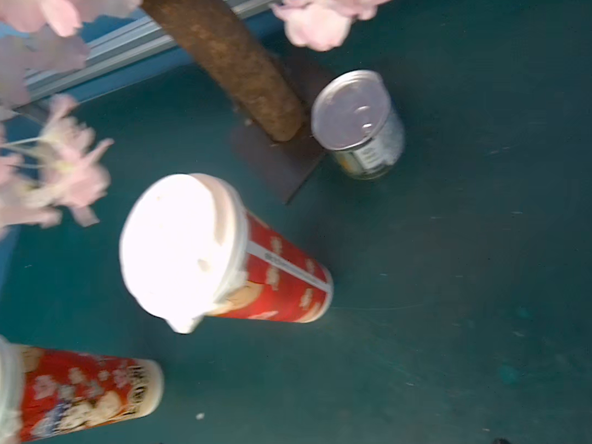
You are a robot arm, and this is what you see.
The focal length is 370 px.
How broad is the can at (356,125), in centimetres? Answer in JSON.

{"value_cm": 7.0}

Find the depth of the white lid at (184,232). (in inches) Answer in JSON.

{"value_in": 9.4}

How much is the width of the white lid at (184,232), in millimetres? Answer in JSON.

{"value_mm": 96}

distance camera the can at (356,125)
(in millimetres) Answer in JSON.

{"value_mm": 334}

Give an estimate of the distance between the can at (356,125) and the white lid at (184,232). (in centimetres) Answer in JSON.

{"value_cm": 18.3}

